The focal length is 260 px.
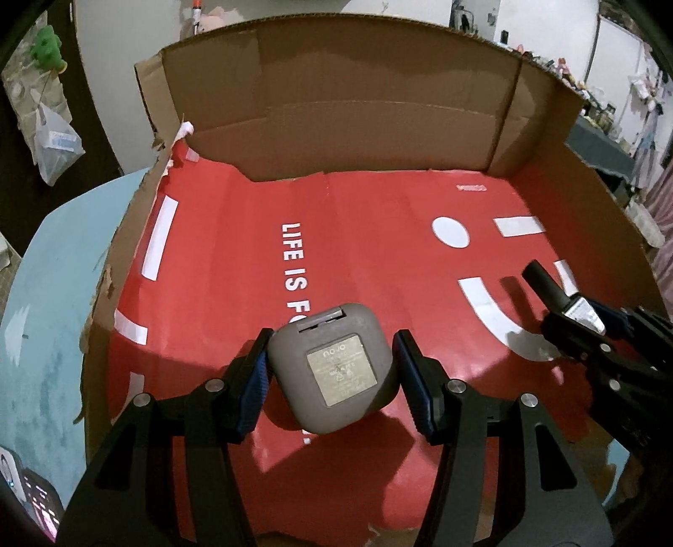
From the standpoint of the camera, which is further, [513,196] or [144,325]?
[513,196]

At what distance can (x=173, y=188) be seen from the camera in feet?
0.478

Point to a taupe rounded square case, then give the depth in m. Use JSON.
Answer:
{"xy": [334, 377], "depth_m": 0.091}

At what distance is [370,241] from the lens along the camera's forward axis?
0.575ft

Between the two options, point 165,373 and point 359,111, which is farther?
point 359,111

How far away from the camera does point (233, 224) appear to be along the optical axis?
171 mm

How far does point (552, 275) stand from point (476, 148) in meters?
0.138

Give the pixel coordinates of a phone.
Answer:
(29, 500)

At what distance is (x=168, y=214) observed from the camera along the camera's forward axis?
13.7 centimetres

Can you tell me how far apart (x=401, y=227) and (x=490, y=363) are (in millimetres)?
112

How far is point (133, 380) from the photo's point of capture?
8.5cm

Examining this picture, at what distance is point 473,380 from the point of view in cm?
12.2

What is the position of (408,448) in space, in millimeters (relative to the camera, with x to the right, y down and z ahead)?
(37, 89, 103)

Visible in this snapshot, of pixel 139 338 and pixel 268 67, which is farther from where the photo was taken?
pixel 268 67

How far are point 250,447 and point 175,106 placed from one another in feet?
0.731

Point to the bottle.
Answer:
(559, 296)

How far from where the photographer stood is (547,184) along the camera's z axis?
0.200 m

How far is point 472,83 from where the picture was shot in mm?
149

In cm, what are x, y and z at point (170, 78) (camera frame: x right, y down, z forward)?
(-11.5, -13.3, 11.6)

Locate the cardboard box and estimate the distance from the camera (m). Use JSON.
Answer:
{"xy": [378, 252], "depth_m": 0.170}

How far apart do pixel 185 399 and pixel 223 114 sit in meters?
0.182
